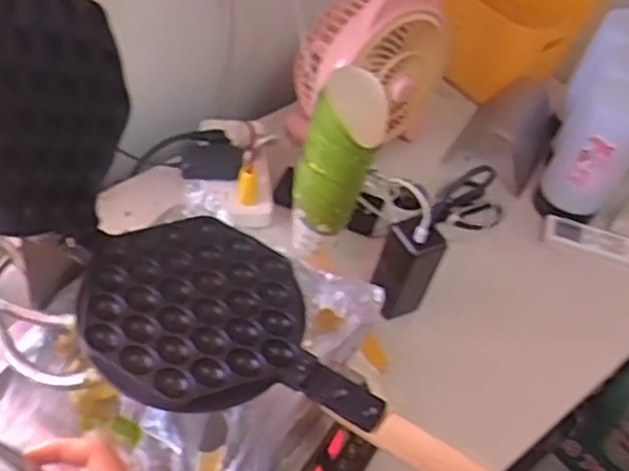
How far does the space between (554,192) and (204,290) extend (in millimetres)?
603

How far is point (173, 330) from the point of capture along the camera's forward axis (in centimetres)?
59.0

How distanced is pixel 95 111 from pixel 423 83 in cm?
55.2

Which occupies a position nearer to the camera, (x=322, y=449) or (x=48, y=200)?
(x=48, y=200)

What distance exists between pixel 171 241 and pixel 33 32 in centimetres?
20.6

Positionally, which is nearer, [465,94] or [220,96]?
[220,96]

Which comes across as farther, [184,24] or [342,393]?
[184,24]

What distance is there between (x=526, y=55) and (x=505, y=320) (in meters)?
0.389

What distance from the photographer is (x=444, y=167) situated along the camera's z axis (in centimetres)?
113.5

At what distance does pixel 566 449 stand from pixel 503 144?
1.865 ft

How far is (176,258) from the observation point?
636 mm

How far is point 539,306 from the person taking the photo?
107.9cm

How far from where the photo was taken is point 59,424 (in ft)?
2.176

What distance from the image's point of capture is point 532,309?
42.76 inches

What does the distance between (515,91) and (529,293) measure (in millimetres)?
329

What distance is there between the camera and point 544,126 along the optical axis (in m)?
1.170

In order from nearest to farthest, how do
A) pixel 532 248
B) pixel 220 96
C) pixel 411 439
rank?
pixel 411 439
pixel 532 248
pixel 220 96

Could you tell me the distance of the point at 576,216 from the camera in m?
1.048

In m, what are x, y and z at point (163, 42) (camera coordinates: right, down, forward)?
(-0.224, -0.281, 1.086)

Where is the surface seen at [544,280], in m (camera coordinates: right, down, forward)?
(0.312, 0.064, 1.043)

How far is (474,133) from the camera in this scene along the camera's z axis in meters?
1.146

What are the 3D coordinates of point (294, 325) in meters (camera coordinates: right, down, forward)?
(-0.019, 0.077, 0.621)

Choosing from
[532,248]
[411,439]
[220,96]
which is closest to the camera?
[411,439]
